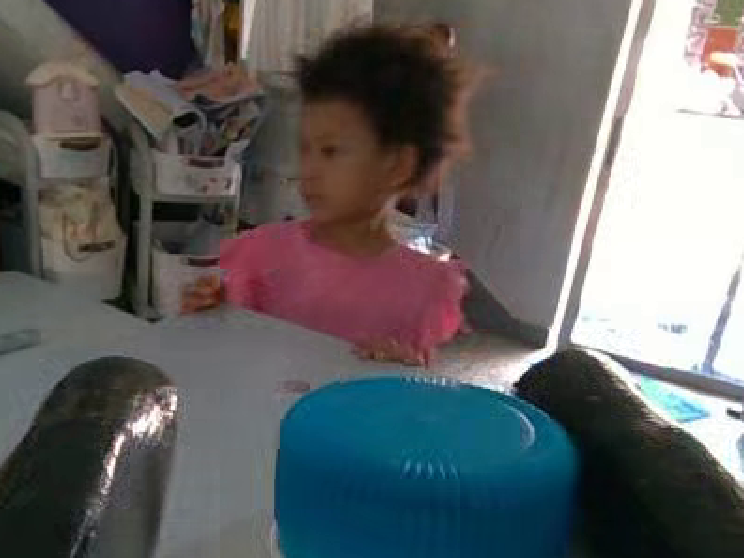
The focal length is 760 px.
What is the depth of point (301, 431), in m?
0.08
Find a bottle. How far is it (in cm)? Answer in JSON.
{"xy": [395, 523], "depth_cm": 7.1}
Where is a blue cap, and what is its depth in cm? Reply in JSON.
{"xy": [427, 491], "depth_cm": 7.0}
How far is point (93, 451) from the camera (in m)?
0.07
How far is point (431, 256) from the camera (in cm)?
109.8
